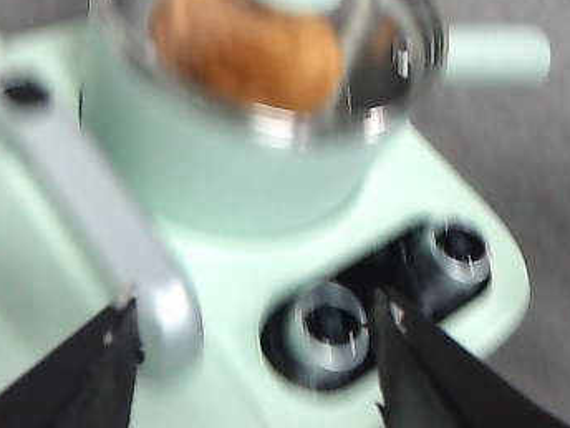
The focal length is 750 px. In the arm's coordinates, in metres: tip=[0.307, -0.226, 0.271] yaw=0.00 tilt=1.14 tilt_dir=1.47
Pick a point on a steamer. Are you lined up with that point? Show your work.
Steamer: pixel (211, 171)
Where the gripper would land, going straight down: below the image
Gap right in the image ≈ 0.006 m
Gap up in the image ≈ 0.140 m
Image right, in the arm's axes = (cos(yaw), sin(yaw)) = (cos(0.00), sin(0.00)) = (1.000, 0.000)
Image up, in the arm's axes = (-sin(yaw), cos(yaw)) = (0.000, 1.000)
Move = gap right × image right + gap up × image up = 0.006 × (1.000, 0.000) + 0.140 × (0.000, 1.000) = (0.006, 0.140) m
Target = tip + move = (0.307, -0.226) + (0.006, 0.140) = (0.313, -0.086) m
Length of the move = √(0.006² + 0.140²) = 0.140 m
Lined up (within 0.02 m)? 0.140 ≥ 0.02, so no
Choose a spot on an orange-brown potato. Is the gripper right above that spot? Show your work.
Orange-brown potato: pixel (246, 37)
Where the gripper would land, going straight down: below the image
Gap right in the image ≈ 0.014 m
Gap up in the image ≈ 0.193 m
Image right, in the arm's axes = (cos(yaw), sin(yaw)) = (cos(0.00), sin(0.00)) = (1.000, 0.000)
Image up, in the arm's axes = (-sin(yaw), cos(yaw)) = (0.000, 1.000)
Move = gap right × image right + gap up × image up = 0.014 × (1.000, 0.000) + 0.193 × (0.000, 1.000) = (0.014, 0.193) m
Target = tip + move = (0.307, -0.226) + (0.014, 0.193) = (0.321, -0.033) m
Length of the move = √(0.014² + 0.193²) = 0.194 m
Lined up (within 0.02 m)? 0.194 ≥ 0.02, so no
